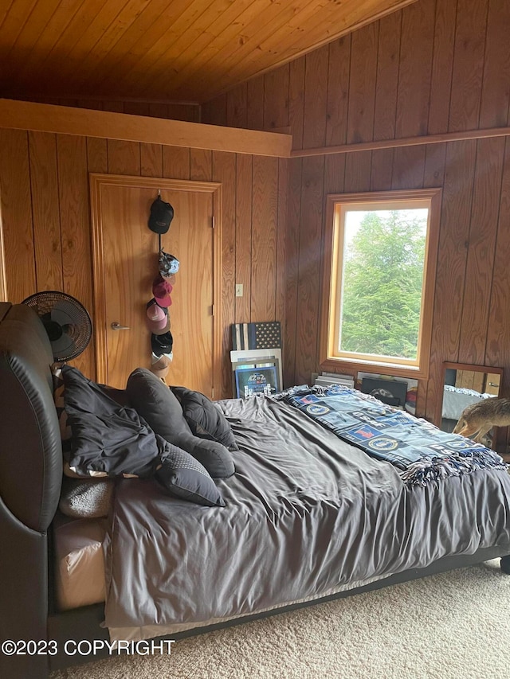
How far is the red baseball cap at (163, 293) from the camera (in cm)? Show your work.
Endpoints: (162, 277), (160, 307)
Real span ~ 22.5 cm
Span in pixels = sqrt((162 - 160)**2 + (307 - 277)**2) = 30 px
Focal length ~ 530 px
Distance = focal length * real span / span in pixels = 530 * 22.5 / 30 = 397.5 cm
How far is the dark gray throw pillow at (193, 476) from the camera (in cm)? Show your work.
Endpoints: (157, 464), (224, 505)
Real span ~ 28.9 cm
Span in pixels = sqrt((224 - 157)**2 + (505 - 464)**2) = 79 px
Distance = focal length * real span / span in pixels = 530 * 28.9 / 79 = 193.9 cm
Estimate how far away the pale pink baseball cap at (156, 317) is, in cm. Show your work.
Endpoints: (154, 299), (159, 335)
Real span ~ 27.6 cm
Span in pixels = sqrt((159 - 154)**2 + (335 - 299)**2) = 36 px
Distance = focal length * real span / span in pixels = 530 * 27.6 / 36 = 406.3 cm
